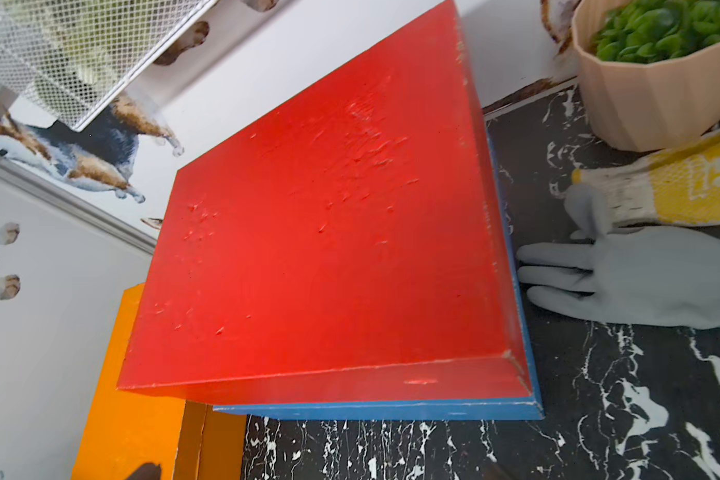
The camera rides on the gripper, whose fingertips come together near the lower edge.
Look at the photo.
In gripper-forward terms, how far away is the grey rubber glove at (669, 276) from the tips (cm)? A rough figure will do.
In the gripper's forward direction, the gap from the tips to the grey rubber glove at (669, 276) measures 20 cm.
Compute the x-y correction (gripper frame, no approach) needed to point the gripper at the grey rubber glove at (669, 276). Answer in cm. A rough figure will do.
The in-plane displacement from the gripper axis to the grey rubber glove at (669, 276) amounts to 29 cm to the right and 4 cm down.
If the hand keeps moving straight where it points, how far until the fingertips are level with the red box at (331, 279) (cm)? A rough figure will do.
The remaining forward travel before the fingers are even with the red box at (331, 279) is 14 cm.
